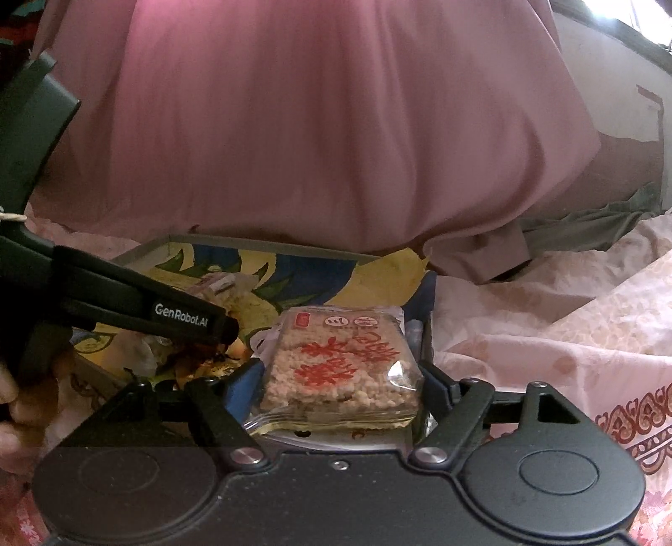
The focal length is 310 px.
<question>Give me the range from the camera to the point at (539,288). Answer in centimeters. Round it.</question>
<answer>30cm.</answer>
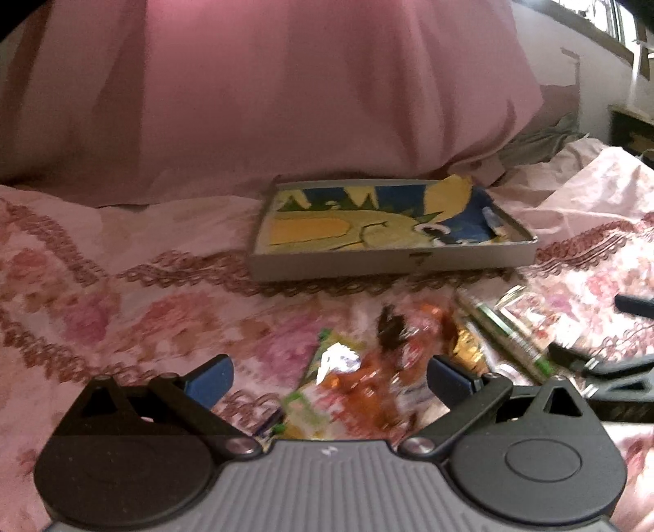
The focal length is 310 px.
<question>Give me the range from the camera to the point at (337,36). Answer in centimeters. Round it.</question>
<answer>46cm.</answer>
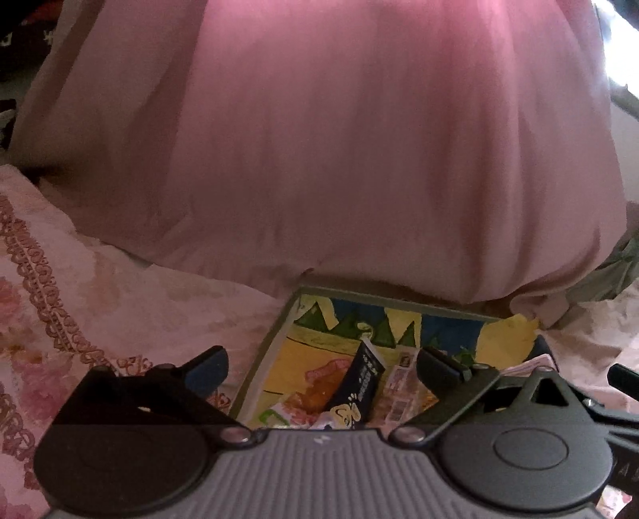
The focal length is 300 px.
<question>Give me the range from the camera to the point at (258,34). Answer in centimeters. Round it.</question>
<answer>37cm.</answer>
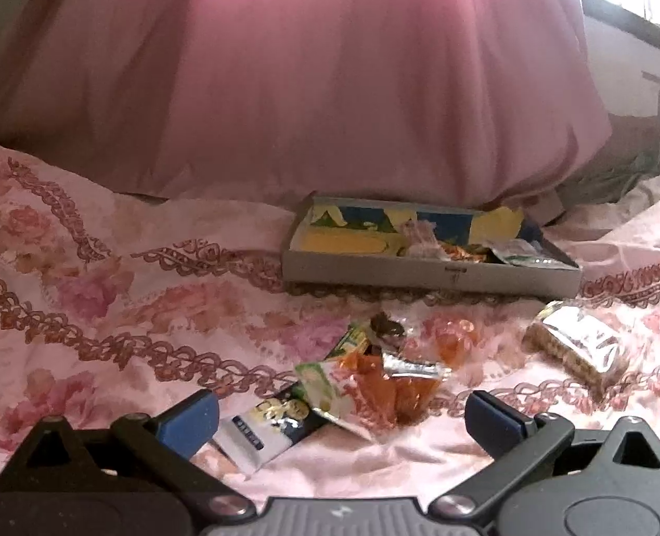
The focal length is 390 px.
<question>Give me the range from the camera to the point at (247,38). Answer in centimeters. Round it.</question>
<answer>64cm.</answer>
